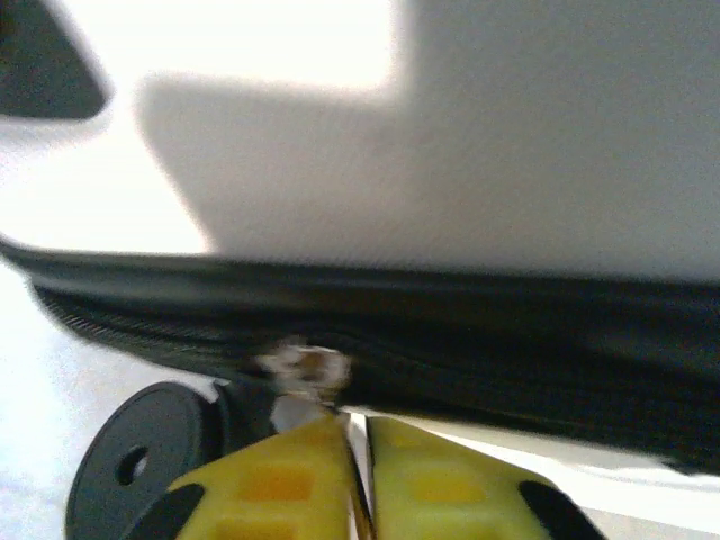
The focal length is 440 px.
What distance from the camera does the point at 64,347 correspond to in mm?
244

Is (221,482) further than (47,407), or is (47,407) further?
(47,407)

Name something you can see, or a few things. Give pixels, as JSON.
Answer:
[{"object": "black zipper band", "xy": [506, 360]}]

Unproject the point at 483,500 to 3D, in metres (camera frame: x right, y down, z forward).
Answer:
(0.018, 0.031, 0.060)

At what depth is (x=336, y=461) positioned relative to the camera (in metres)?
0.070

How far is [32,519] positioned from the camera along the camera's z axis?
0.188 m

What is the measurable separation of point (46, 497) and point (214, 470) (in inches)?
7.11

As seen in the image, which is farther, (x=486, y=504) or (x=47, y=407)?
(x=47, y=407)

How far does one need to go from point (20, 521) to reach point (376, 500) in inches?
8.17

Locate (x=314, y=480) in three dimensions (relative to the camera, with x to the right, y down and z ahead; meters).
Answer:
(-0.006, 0.032, 0.067)

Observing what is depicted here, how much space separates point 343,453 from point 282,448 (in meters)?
0.011

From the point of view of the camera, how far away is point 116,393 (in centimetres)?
21.6

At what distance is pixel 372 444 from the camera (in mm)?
77

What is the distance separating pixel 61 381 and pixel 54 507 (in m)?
0.065

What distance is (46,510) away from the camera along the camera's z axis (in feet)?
0.617

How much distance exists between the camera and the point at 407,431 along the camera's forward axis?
0.268 feet

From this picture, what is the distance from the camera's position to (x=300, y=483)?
0.069m

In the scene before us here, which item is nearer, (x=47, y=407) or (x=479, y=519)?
(x=479, y=519)
